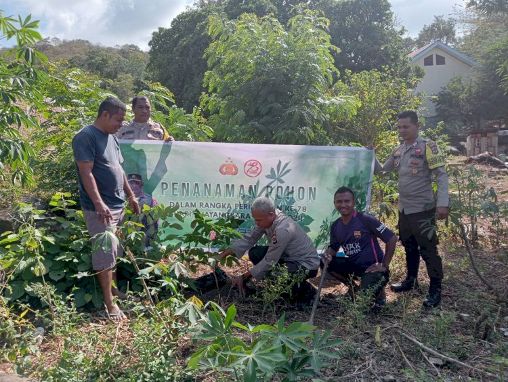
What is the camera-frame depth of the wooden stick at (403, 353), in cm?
287.5
